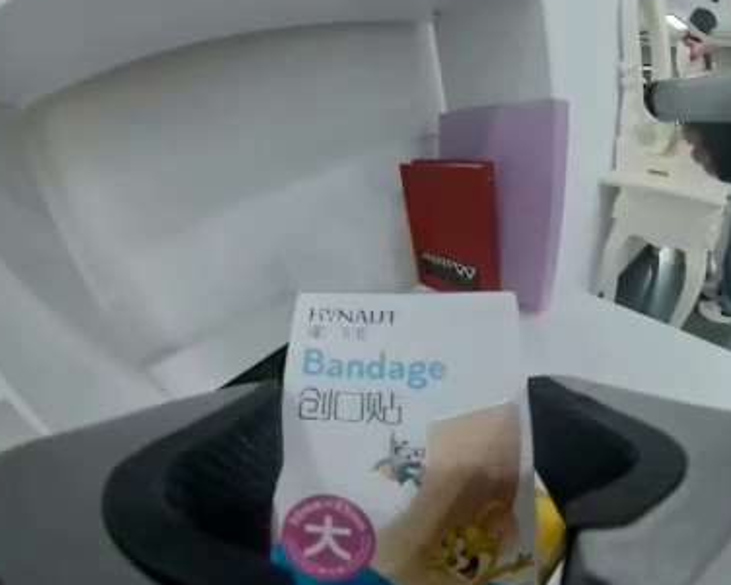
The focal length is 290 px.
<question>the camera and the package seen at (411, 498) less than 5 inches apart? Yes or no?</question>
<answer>yes</answer>
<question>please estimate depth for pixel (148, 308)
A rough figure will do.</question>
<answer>17 inches</answer>
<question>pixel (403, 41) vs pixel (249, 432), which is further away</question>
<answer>pixel (403, 41)</answer>
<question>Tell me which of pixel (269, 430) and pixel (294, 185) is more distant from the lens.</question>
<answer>pixel (294, 185)</answer>
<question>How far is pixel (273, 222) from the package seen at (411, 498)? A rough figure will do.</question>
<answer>18 inches</answer>
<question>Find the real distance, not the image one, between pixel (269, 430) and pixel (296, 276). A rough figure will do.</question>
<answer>18 inches</answer>
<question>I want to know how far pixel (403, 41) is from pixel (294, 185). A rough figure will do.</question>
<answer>14 inches</answer>
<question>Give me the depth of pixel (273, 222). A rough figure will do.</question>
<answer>19 inches</answer>
